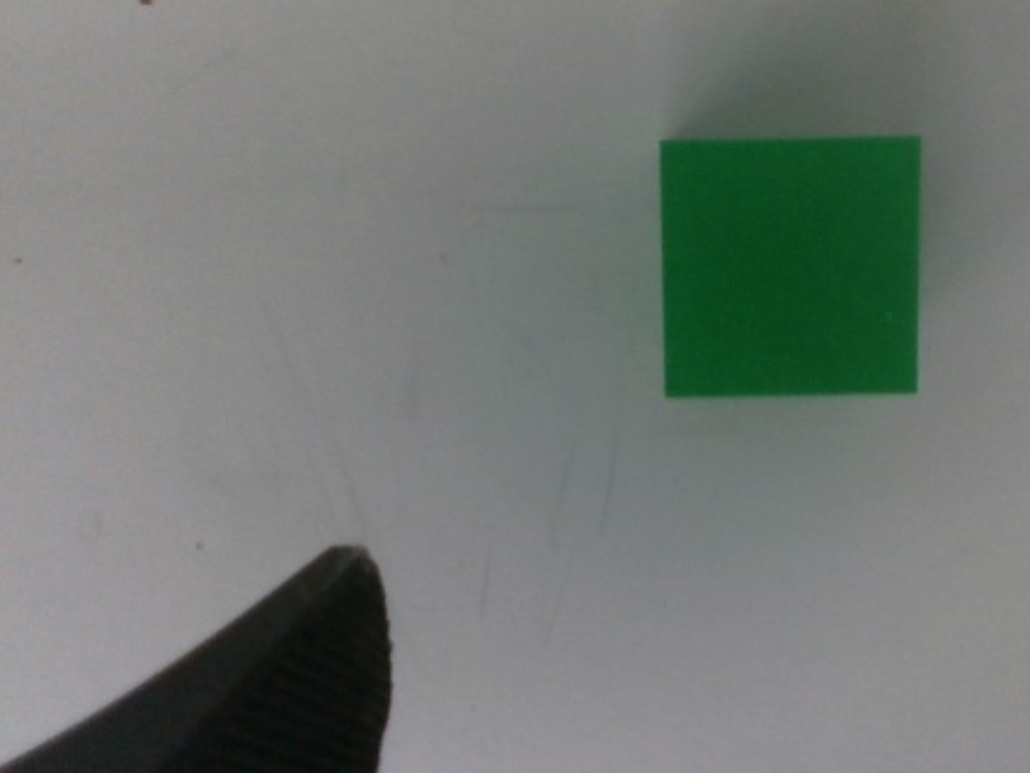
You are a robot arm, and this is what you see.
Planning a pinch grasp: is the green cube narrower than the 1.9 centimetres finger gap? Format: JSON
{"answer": false}

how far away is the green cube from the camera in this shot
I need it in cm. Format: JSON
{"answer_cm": 20.0}

